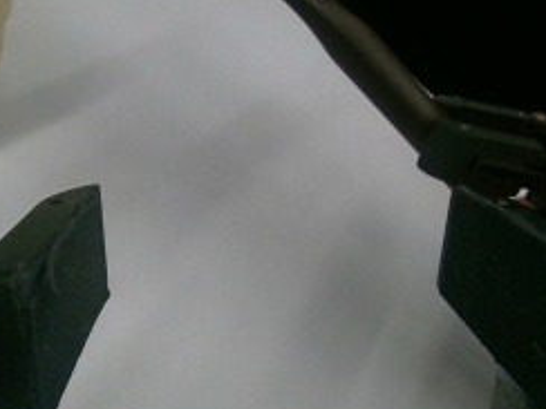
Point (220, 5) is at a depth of 354mm.
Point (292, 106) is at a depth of 339mm.
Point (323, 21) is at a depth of 183mm.
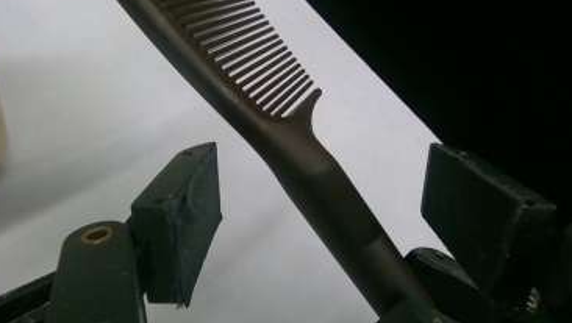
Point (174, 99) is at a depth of 238mm.
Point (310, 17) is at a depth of 369mm.
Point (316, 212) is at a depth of 100mm.
